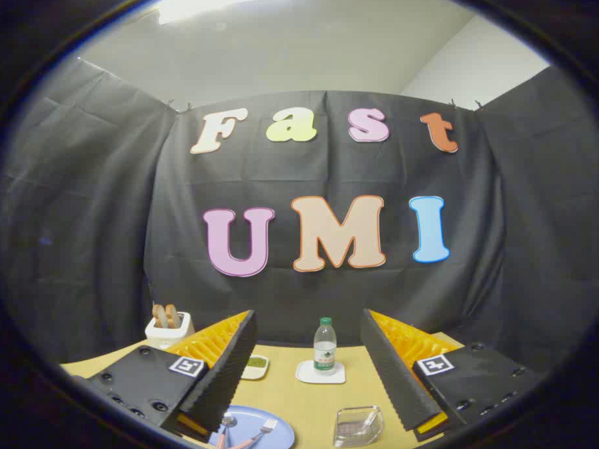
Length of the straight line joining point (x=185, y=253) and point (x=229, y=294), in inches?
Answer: 11.4 in
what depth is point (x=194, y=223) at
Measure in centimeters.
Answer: Close to 87.6 cm.
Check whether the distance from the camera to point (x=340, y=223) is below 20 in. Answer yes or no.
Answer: No
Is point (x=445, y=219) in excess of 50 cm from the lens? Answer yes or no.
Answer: Yes
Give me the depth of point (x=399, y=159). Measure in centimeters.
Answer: Looks like 81.6 cm.
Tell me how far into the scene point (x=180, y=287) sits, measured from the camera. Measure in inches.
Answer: Somewhere near 32.9 in.
